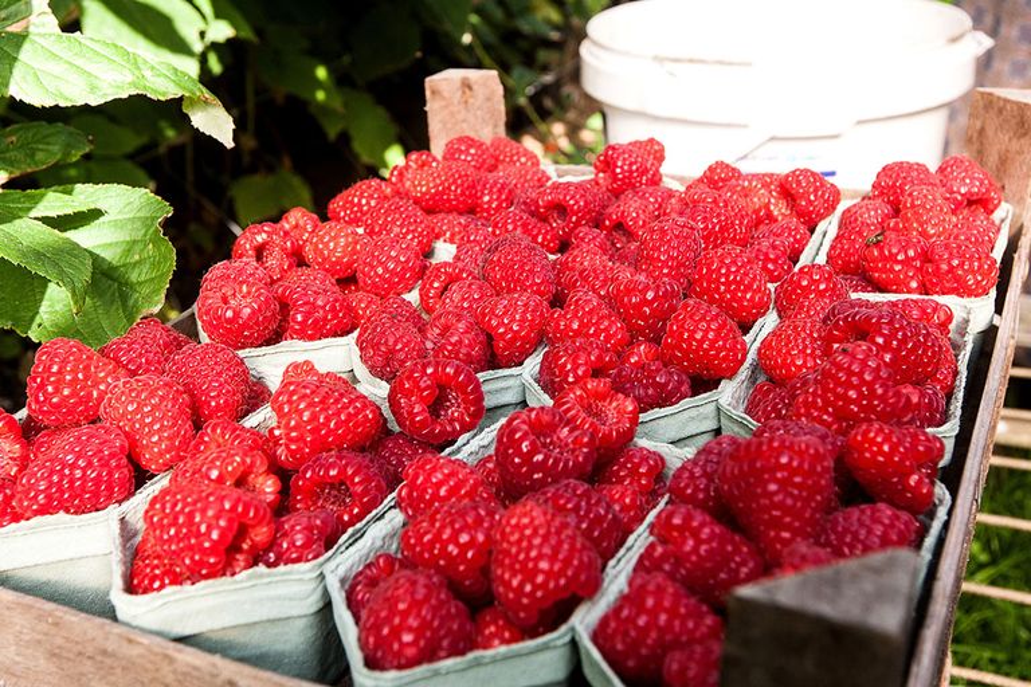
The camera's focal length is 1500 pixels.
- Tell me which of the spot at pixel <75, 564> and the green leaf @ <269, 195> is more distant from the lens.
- the green leaf @ <269, 195>
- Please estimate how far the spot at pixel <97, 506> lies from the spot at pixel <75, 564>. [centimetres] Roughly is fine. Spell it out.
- two centimetres
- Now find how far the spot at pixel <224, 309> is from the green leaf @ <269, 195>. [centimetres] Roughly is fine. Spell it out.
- fifty-one centimetres
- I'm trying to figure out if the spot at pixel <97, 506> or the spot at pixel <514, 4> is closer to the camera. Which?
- the spot at pixel <97, 506>
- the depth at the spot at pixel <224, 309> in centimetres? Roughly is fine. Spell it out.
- fifty-five centimetres
